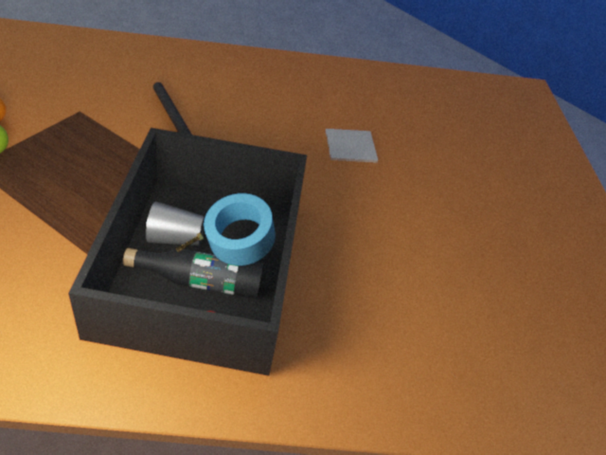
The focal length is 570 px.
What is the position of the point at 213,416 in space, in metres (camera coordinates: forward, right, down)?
(0.823, -0.129, 0.273)

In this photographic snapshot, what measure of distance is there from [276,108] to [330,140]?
17.1 cm

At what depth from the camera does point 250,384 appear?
2.847 ft

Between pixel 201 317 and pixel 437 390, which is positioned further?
pixel 437 390

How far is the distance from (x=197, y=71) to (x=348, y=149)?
0.455 meters

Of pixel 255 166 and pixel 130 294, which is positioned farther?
pixel 255 166

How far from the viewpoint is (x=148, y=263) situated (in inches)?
37.09

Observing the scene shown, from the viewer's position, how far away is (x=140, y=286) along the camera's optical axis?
3.131ft

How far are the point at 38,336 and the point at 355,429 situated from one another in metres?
0.502

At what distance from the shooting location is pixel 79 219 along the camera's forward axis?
3.416ft

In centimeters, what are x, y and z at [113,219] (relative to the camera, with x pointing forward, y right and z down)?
(89.4, -30.1, -1.3)

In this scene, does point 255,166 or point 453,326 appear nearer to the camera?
point 453,326

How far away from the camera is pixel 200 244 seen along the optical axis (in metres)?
1.019

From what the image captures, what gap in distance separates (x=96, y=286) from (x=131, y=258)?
3.60 inches

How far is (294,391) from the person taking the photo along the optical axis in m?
0.871

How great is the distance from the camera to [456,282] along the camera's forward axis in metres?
1.076

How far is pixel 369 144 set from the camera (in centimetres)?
132.0
